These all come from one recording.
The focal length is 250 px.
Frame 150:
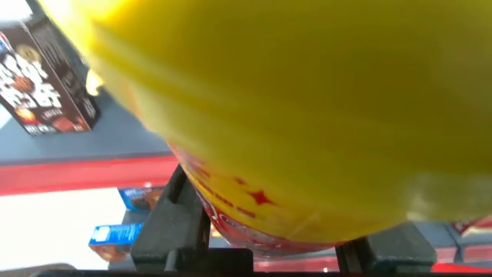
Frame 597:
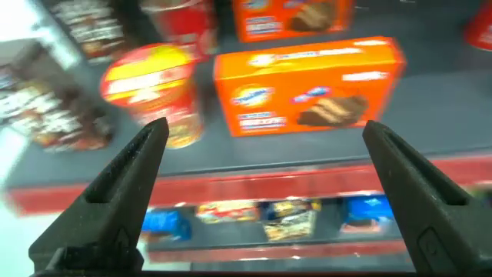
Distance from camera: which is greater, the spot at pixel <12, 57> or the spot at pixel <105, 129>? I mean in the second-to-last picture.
Comparing how far the spot at pixel <12, 57> and the spot at pixel <105, 129> are from the camera, the farther is the spot at pixel <105, 129>.
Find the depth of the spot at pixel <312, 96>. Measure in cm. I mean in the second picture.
The range from the camera to the spot at pixel <312, 96> is 26.9 centimetres.
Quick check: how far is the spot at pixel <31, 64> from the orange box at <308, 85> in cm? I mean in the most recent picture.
Measured point to point, the spot at pixel <31, 64> and the orange box at <308, 85> are 27.0 centimetres apart.
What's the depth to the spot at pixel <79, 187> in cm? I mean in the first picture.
The distance between the lens and the spot at pixel <79, 187> is 33.5 centimetres.
